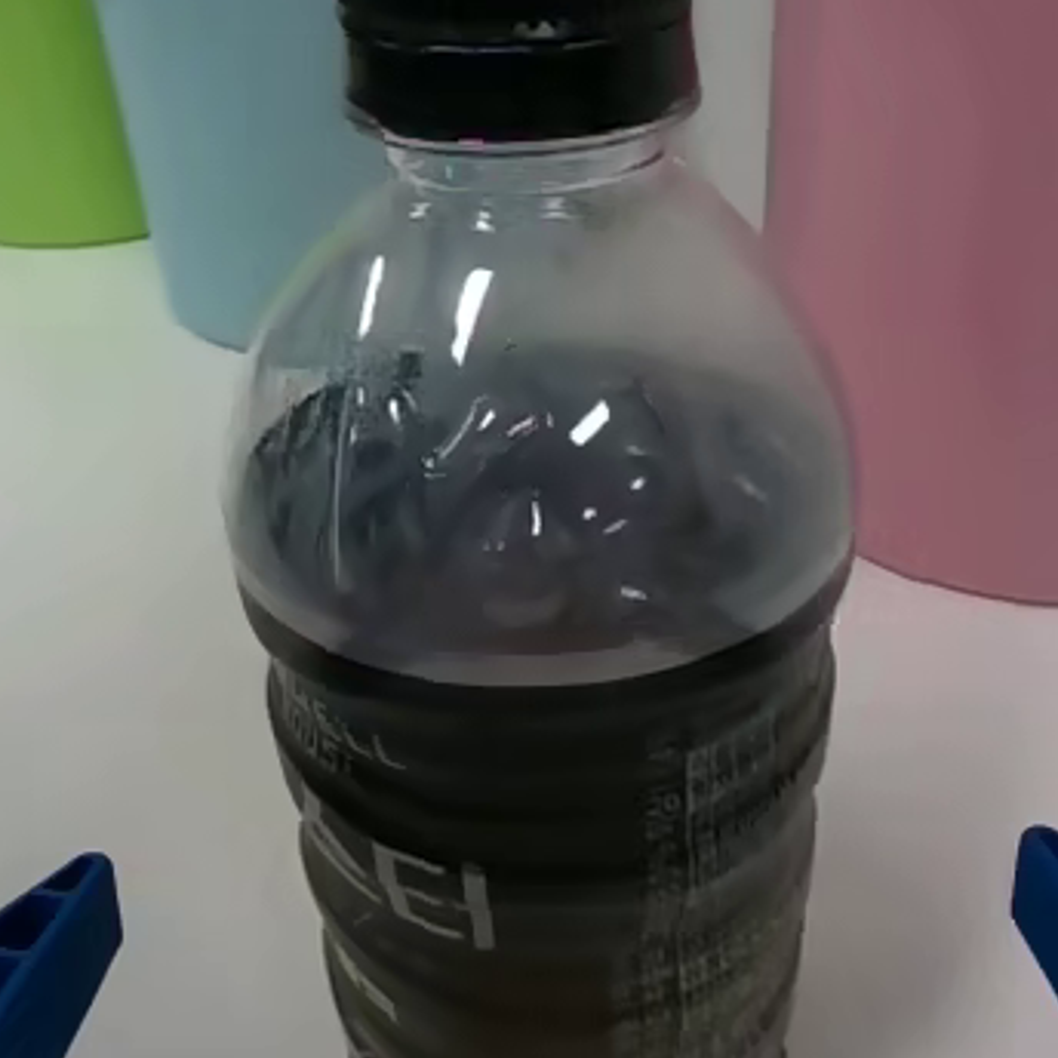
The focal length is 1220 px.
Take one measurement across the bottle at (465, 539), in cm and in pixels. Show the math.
Actual size ≈ 6.2 cm
Edge pixels: (232, 539), (850, 539)
Size in pixels = 850 − 232 = 618 px
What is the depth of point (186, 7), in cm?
37.1
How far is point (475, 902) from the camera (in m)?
0.125
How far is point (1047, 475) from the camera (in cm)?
28.7
